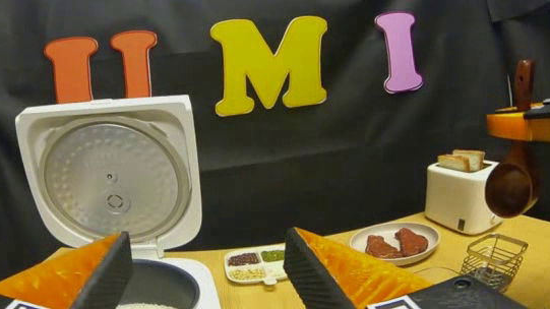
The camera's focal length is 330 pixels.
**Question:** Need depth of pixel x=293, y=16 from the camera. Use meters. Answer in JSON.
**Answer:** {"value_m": 0.794}

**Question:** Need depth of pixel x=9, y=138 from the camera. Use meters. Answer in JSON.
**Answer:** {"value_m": 0.647}

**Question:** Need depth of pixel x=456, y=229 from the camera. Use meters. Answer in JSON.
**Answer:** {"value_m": 0.614}

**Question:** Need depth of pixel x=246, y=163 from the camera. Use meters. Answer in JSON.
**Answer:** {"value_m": 0.860}

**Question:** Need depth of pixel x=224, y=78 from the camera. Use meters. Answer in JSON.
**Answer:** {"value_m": 0.801}

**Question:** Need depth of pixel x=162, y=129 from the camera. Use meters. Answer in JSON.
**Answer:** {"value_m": 0.345}

